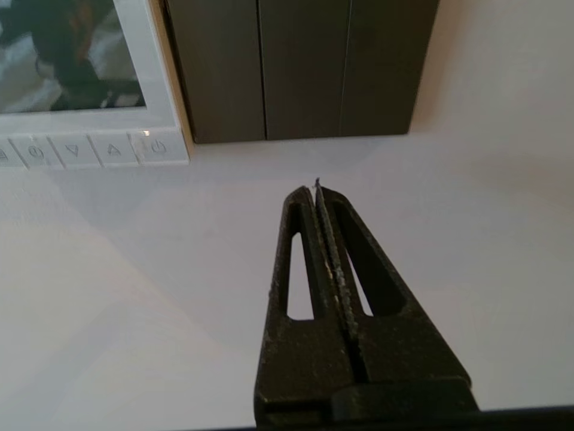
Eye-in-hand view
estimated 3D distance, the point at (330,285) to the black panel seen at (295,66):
7.2 cm
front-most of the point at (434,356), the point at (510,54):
The point at (434,356)
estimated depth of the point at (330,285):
9.1 cm
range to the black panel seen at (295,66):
12.3 cm
